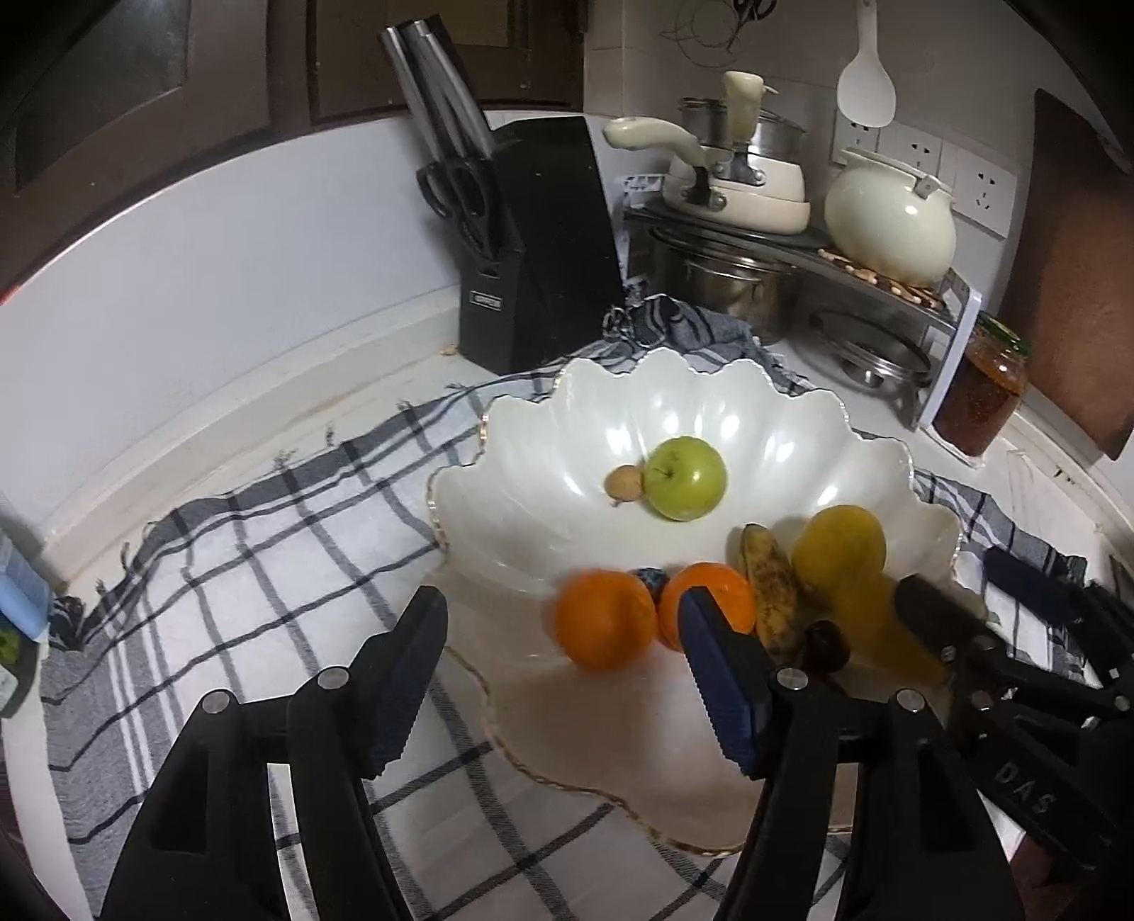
1. Moving at the same steady speed straight from the camera, which could the gripper reach first, the black knife block near x=533, y=305 or the lemon near x=840, y=545?
[A] the black knife block [B] the lemon
B
2. If the picture were mirrored top-to-bottom, would the black knife block near x=533, y=305 then sit nearer the bottom edge than the lemon near x=840, y=545?
[A] yes [B] no
A
3. If I put my fingers on the right side of the lemon near x=840, y=545, from the camera's view, are they between the lemon near x=840, y=545 and the black knife block near x=533, y=305?
[A] yes [B] no
B
4. When painting this scene from back to front, would the black knife block near x=533, y=305 be painted after the lemon near x=840, y=545?
[A] no [B] yes
A
5. Is it untrue that the black knife block near x=533, y=305 is not left of the lemon near x=840, y=545?
[A] no [B] yes
B
